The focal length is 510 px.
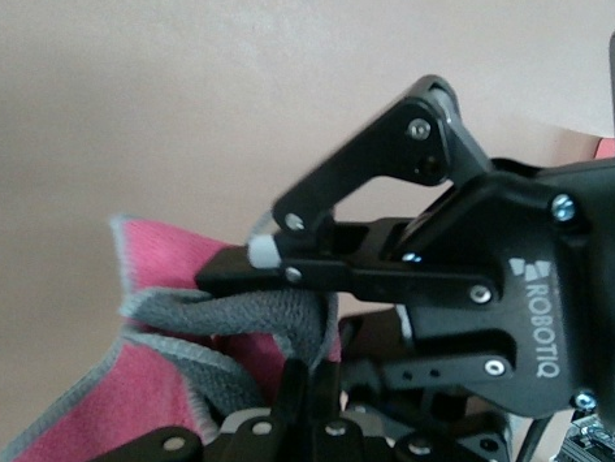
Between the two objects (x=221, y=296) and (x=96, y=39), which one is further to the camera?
(x=96, y=39)

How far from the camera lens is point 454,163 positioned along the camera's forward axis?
0.130 metres

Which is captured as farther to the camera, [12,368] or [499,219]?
[12,368]

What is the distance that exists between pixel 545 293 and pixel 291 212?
73mm

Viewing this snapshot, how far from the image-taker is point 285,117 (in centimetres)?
53.3

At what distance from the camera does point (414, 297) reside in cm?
13.7

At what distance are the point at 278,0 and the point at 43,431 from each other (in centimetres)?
44.5

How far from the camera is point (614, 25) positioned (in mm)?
782

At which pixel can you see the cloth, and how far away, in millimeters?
(185, 344), 144 millimeters

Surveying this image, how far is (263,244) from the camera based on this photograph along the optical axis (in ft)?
0.497

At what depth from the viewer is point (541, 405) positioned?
0.439 feet

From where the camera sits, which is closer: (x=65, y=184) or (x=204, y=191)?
(x=65, y=184)

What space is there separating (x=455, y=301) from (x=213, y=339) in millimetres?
72

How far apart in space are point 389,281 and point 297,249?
3.0 cm

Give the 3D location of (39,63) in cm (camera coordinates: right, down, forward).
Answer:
(-21.2, -13.3, 40.9)

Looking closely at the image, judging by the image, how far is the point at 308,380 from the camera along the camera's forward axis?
0.145m

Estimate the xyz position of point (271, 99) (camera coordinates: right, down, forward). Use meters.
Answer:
(-0.037, -0.135, 0.519)

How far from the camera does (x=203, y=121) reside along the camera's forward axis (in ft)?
1.609
